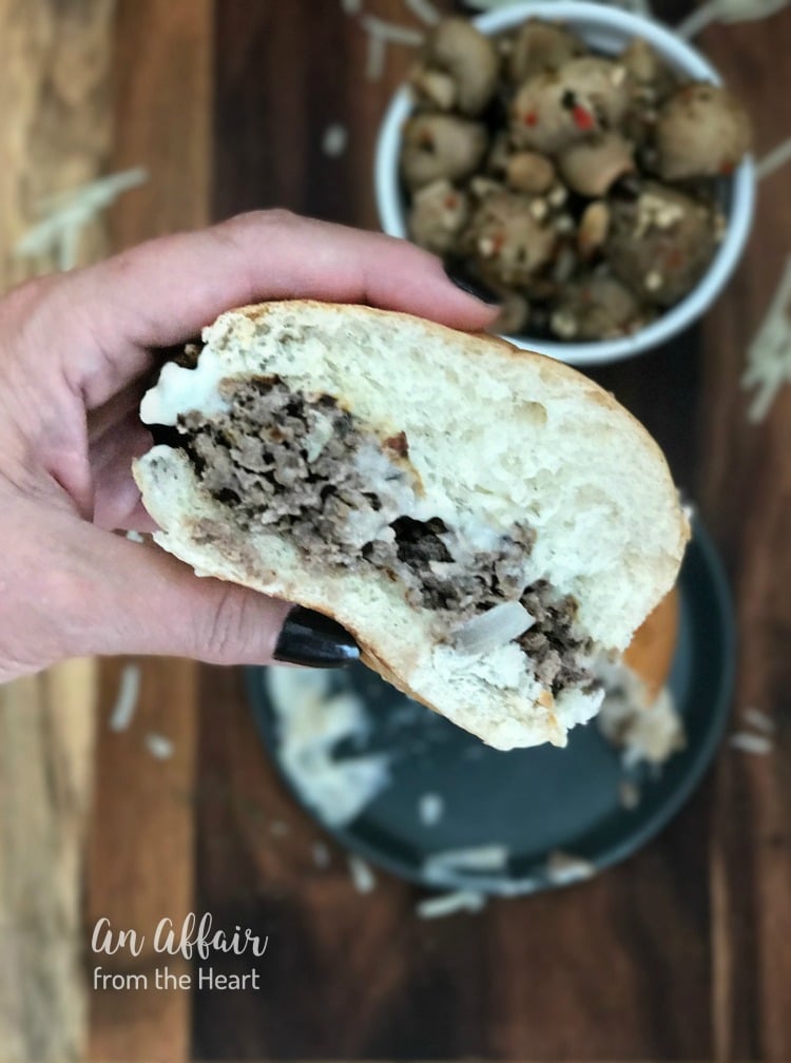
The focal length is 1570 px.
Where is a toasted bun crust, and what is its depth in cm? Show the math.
Position in the image: (467, 480)
Edge pixels: (165, 369), (662, 594)
Span in the image = sqrt((662 - 165)^2 + (594 - 369)^2) = 546 px
Real span: about 12.2 cm
Depth = focal length * real span / span in the image = 1570 * 12.2 / 546 = 35.1 cm
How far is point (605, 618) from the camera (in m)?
0.361
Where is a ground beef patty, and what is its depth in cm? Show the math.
Position in the image: (370, 523)
Edge pixels: (185, 414), (586, 654)
Span in the image = sqrt((586 - 185)^2 + (654 - 414)^2) = 467 px
Real span: about 10.4 cm
Depth = focal length * real span / span in the image = 1570 * 10.4 / 467 = 35.0 cm
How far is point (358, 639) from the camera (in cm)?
35.7
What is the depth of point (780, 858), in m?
0.460
